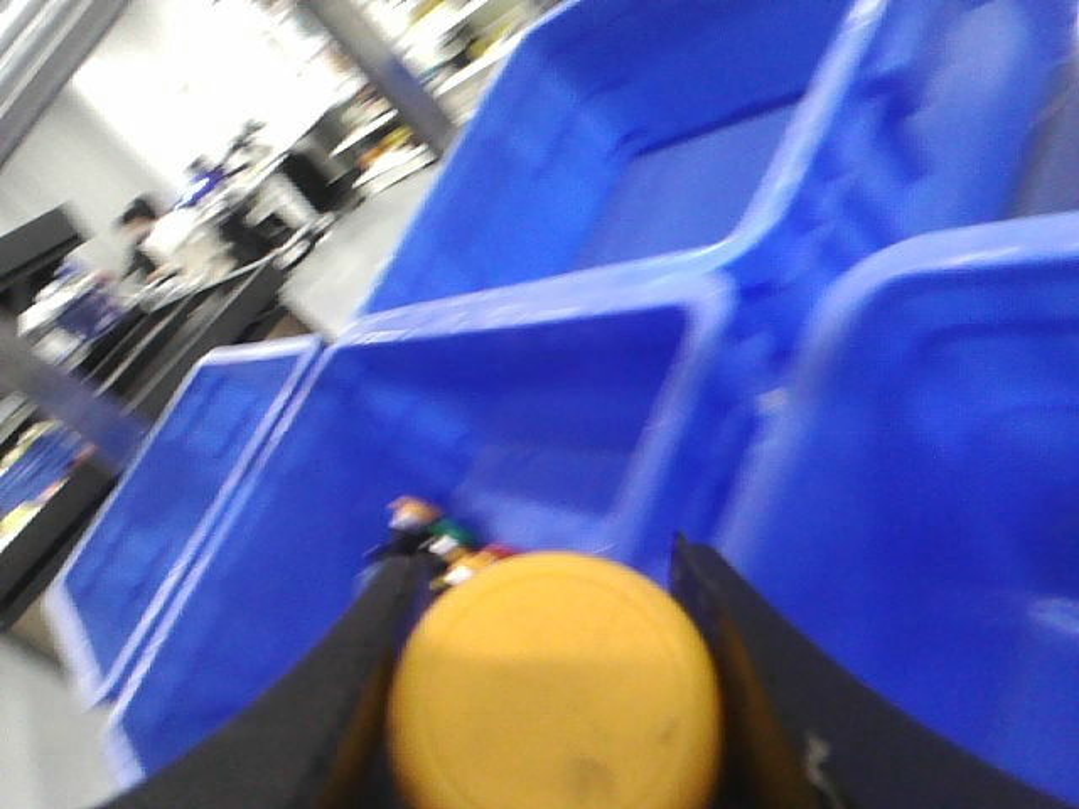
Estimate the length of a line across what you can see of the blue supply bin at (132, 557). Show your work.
Actual size ≈ 34.0 cm
Edges: (69, 665), (258, 346)
Apparent size = √((258 - 69)² + (665 - 346)²) = 371 px
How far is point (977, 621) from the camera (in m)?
0.312
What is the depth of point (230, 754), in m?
0.070
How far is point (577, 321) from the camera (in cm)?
40.7
